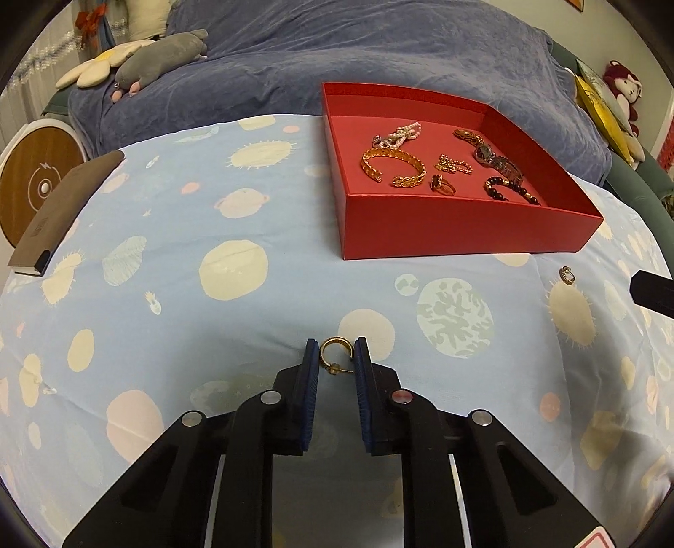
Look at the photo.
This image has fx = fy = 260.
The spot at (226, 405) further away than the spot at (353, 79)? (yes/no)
No

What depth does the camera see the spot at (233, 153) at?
228 millimetres

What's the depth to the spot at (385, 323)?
136 millimetres

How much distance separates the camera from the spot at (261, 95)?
566 millimetres

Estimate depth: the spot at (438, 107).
274 millimetres

